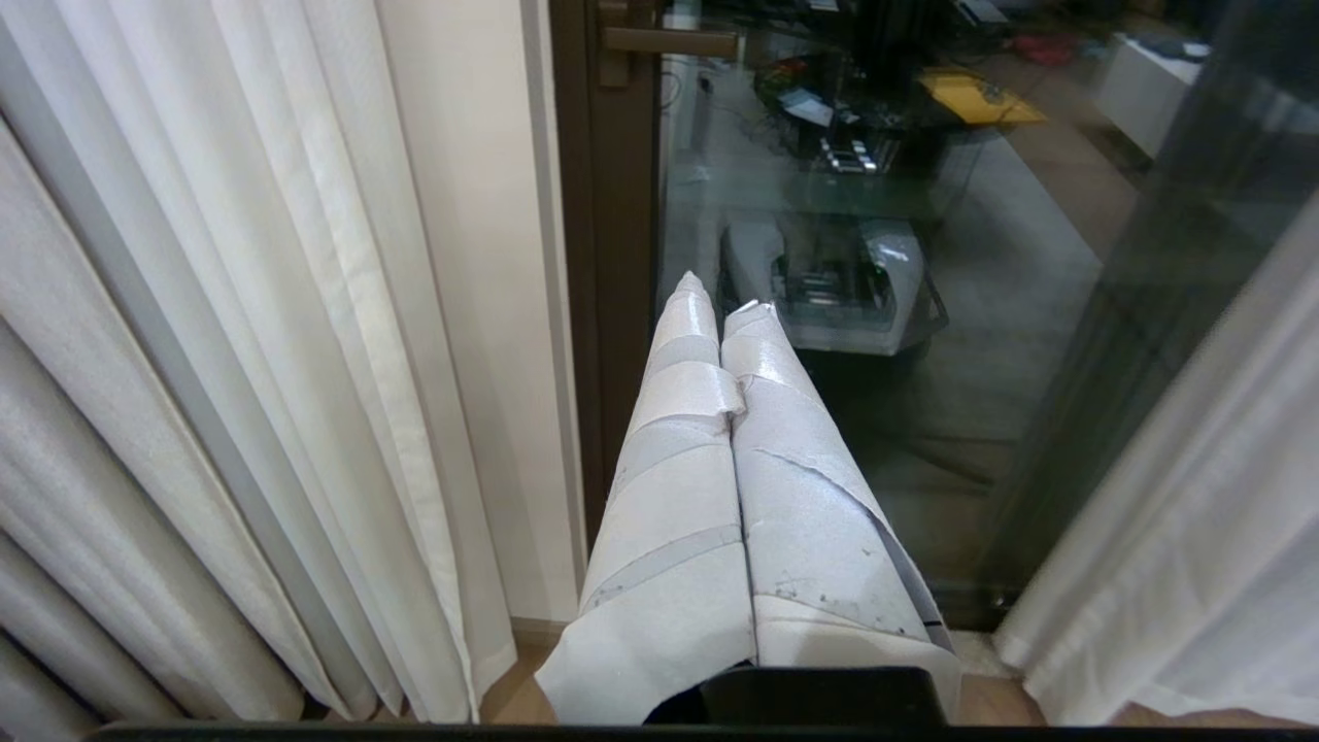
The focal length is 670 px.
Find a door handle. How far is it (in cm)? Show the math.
Location: (712, 44)
Opposite edges: (600, 43), (737, 43)
Span in the image = 737 - 600 = 137 px
Physical span ~ 11.8 cm
Distance = focal length * physical span / span in the image = 670 * 11.8 / 137 = 57.7 cm
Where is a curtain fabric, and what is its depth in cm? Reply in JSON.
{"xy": [203, 111], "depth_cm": 44.0}
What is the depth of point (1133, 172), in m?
0.69
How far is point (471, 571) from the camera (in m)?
0.95
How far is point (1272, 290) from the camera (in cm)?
76.3
